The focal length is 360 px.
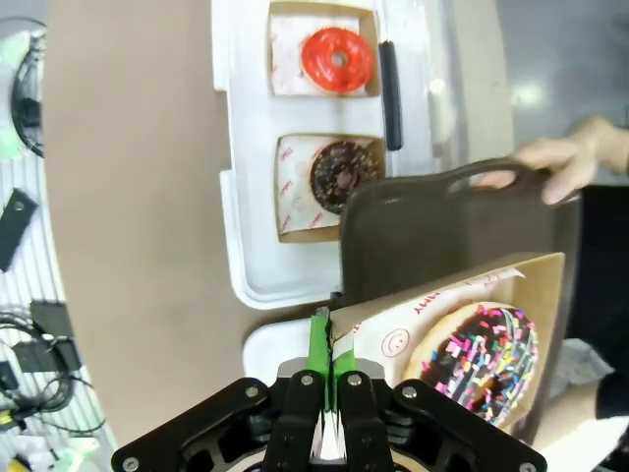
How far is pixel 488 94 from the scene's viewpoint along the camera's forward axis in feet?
1.71

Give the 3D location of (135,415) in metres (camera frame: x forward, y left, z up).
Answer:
(0.457, 0.278, -0.263)

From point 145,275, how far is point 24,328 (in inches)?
13.42

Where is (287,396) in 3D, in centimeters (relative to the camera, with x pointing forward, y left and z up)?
(9.5, 0.8, -4.3)

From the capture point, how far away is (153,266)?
431mm

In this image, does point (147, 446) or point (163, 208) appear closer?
point (147, 446)

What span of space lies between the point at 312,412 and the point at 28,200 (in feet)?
2.11

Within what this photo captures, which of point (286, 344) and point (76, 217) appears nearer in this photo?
point (76, 217)

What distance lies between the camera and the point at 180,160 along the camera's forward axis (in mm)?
416

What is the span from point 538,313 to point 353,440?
0.506ft

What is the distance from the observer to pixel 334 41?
1.304 ft

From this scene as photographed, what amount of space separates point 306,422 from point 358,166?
0.40 metres

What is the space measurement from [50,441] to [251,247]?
0.67 metres

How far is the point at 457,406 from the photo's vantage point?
0.09 metres

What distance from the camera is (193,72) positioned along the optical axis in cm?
39.7

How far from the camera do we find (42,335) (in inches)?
20.05

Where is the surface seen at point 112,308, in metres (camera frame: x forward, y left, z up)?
(0.425, 0.276, -0.086)

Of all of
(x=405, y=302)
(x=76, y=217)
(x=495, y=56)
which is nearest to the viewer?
(x=405, y=302)

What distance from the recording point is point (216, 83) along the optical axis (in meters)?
0.39

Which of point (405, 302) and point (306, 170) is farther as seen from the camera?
point (306, 170)

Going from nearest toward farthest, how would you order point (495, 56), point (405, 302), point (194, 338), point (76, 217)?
point (405, 302) < point (76, 217) < point (194, 338) < point (495, 56)

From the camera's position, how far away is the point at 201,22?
0.38 meters
